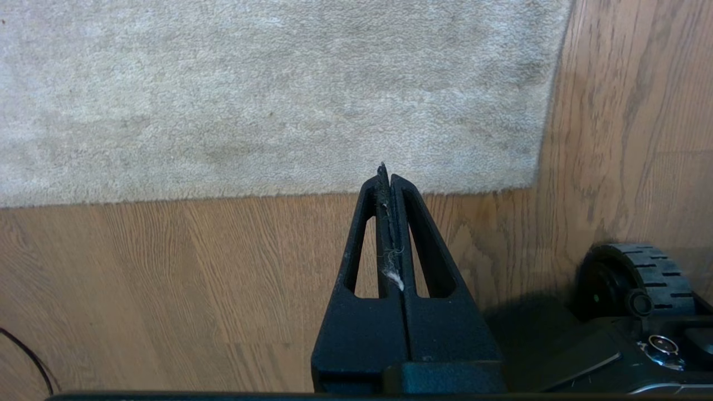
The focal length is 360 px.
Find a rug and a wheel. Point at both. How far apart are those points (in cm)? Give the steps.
Rug: at (216, 98), depth ≈ 44.2 cm
Wheel: at (625, 268), depth ≈ 45.4 cm
Gap in the image plane ≈ 55.5 cm
Depth gap = 45.4 − 44.2 = 1.2 cm
Straight-line distance = √(gap in the image plane² + depth gap²) = √(55.5² + 1.2²) = 55.5 cm
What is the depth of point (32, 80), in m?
0.44
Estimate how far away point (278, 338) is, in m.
0.62
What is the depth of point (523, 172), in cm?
46.4
